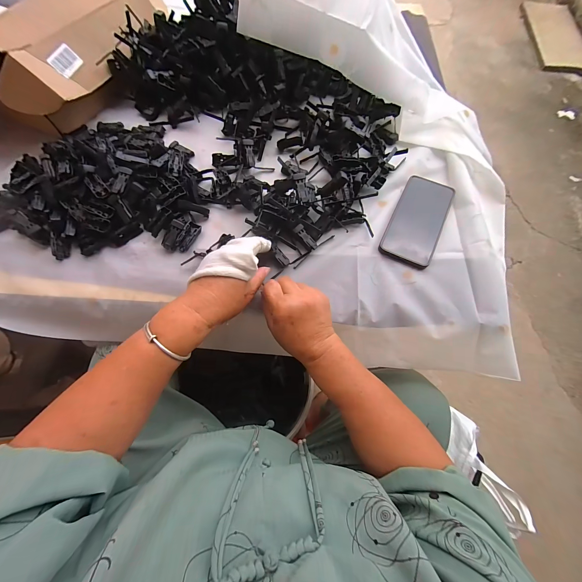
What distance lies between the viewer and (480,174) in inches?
18.15

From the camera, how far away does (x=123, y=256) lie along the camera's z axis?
392mm

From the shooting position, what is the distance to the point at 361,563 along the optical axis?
7.07 inches

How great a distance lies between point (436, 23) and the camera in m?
1.556

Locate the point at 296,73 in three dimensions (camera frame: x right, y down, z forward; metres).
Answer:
(0.010, -0.420, 0.490)

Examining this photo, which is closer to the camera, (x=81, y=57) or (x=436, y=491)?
(x=436, y=491)

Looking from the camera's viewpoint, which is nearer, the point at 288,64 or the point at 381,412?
the point at 381,412

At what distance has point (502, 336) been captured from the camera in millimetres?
344

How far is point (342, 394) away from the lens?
301 millimetres

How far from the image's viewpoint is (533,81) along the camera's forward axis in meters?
1.427

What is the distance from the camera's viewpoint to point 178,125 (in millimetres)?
502

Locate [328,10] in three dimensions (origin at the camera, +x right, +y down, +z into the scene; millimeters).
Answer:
(57, -421, 382)

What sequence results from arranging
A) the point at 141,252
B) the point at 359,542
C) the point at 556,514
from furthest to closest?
the point at 556,514, the point at 141,252, the point at 359,542

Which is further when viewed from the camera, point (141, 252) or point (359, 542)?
point (141, 252)

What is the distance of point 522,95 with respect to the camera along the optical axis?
137.9cm

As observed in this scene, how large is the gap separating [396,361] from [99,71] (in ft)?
2.369

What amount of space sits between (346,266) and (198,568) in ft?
1.113

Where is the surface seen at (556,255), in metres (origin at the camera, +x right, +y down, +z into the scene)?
(1.047, -0.140, 1.001)

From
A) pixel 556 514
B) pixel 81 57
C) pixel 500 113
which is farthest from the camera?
pixel 500 113

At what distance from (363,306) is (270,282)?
0.454 ft

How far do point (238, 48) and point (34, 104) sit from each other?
0.358 meters

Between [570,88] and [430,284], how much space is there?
205.9 centimetres

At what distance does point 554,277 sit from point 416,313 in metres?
1.071
